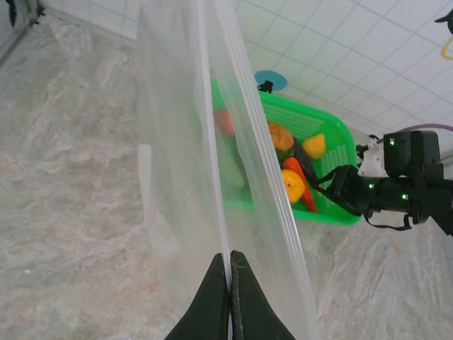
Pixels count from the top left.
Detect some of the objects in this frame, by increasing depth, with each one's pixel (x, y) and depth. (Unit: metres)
- yellow round fruit: [295, 187], 0.556 m
- green plastic basket: [304, 122], 0.652 m
- yellow round fruit: [314, 146], 0.664 m
- blue round object: [279, 81], 0.721 m

